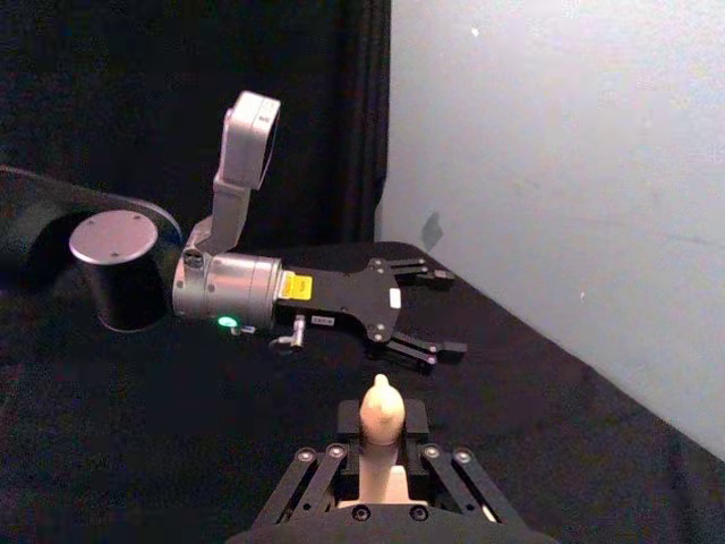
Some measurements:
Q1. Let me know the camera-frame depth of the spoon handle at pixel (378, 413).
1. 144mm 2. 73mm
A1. 1

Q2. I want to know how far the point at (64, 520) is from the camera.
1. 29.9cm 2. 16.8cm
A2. 1

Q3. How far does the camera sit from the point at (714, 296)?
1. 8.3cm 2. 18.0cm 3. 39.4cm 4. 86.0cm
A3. 3

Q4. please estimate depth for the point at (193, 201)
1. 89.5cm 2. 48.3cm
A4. 1

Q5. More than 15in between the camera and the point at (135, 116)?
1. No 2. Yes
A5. 2

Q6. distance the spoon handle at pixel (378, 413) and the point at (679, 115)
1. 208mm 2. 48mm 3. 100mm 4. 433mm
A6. 4

